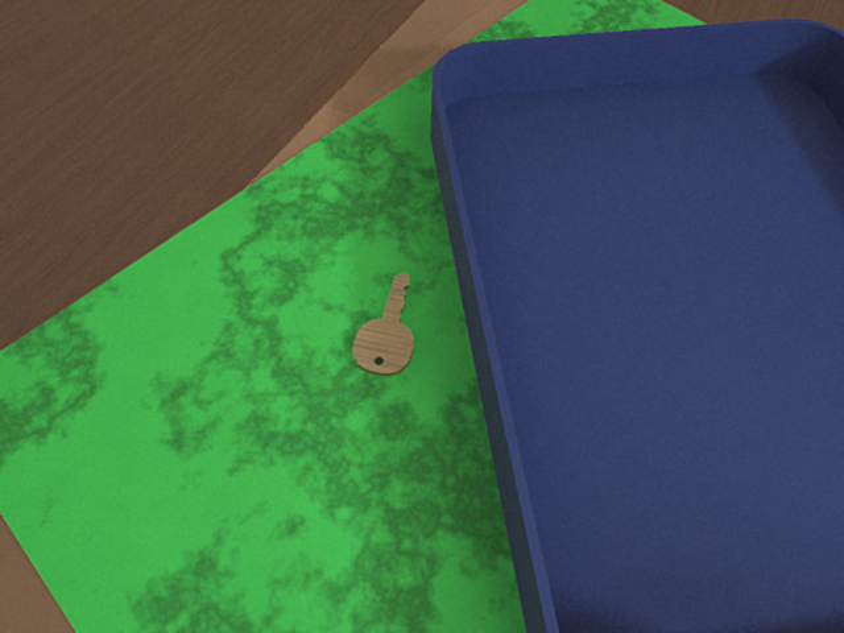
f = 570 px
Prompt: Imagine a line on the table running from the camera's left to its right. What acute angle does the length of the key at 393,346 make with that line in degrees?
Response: 77°

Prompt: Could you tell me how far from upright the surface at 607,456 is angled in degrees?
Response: 90°

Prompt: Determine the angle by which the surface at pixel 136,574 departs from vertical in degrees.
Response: 90°

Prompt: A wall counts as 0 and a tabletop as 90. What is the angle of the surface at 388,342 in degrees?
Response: 90°

